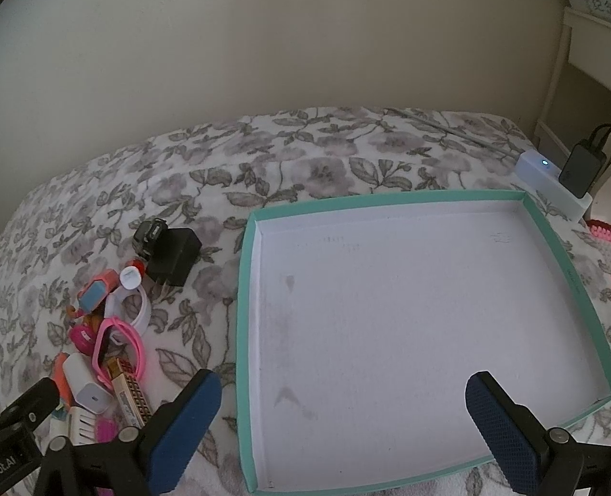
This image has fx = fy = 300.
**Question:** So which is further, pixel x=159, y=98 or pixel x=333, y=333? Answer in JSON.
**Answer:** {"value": "pixel x=159, y=98"}

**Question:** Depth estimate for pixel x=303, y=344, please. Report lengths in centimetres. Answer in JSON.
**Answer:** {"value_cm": 21.4}

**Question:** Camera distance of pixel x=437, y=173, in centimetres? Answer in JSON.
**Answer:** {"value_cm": 32.0}

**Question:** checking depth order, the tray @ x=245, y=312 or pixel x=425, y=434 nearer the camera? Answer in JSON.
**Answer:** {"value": "pixel x=425, y=434"}

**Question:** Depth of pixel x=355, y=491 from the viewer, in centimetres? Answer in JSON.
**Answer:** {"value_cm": 12.5}

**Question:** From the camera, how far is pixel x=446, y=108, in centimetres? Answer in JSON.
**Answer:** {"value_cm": 47.1}

